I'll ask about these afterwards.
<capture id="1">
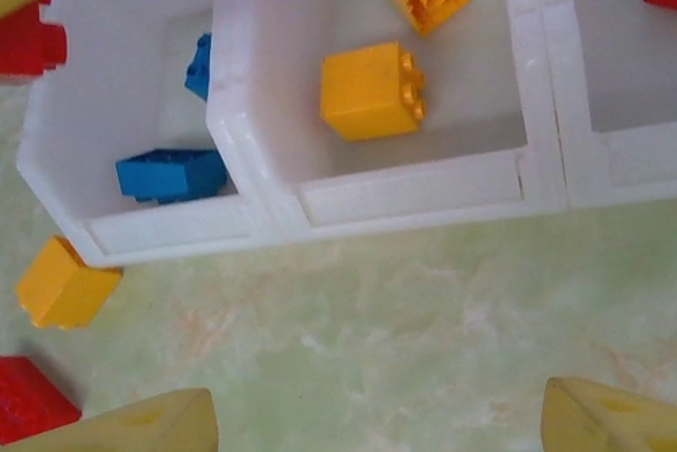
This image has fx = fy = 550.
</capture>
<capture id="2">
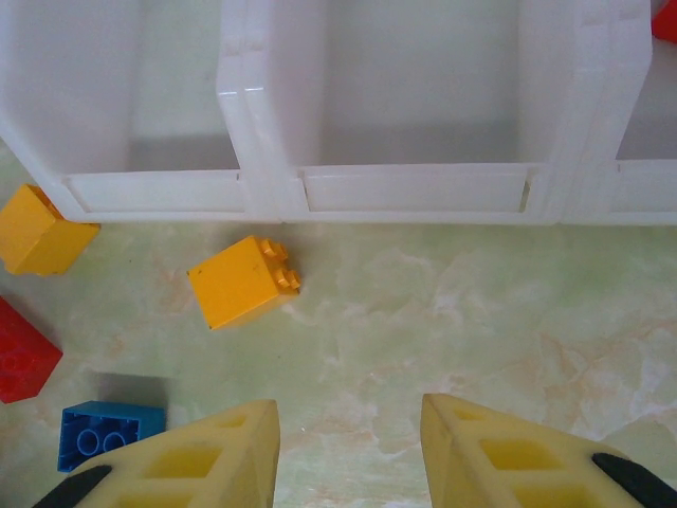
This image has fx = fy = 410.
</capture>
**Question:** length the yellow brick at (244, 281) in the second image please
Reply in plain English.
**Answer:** Probably 4.8 cm.

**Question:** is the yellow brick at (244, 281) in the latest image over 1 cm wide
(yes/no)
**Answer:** Yes

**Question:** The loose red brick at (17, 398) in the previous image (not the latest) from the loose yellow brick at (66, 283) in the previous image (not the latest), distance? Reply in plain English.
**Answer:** approx 7.0 cm

